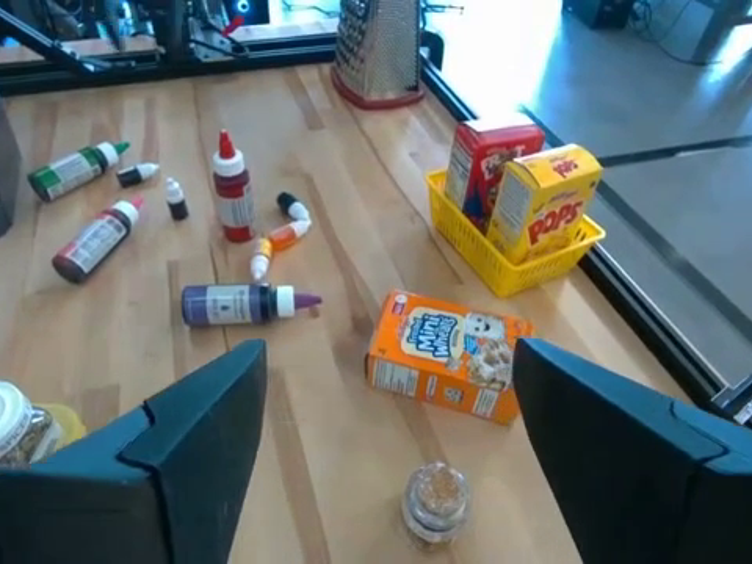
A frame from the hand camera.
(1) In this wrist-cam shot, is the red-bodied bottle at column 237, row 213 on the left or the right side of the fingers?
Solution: left
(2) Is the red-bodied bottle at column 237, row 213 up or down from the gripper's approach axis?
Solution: down
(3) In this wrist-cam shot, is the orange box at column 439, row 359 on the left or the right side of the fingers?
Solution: right
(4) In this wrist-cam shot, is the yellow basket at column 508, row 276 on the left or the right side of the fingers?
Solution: right
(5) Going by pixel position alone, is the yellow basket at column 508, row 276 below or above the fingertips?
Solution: Above.
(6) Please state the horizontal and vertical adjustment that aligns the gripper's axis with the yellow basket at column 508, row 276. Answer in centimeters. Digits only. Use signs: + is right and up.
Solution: 12.8, -10.5
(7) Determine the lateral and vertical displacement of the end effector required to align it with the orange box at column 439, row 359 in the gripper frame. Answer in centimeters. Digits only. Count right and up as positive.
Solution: 5.4, -13.9
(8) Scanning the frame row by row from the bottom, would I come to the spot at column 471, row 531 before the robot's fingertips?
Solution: Yes.
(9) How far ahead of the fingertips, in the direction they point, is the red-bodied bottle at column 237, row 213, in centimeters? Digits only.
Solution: 39.9
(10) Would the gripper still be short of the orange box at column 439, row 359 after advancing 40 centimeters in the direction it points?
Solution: No.
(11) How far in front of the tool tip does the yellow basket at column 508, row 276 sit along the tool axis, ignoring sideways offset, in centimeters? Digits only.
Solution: 33.4
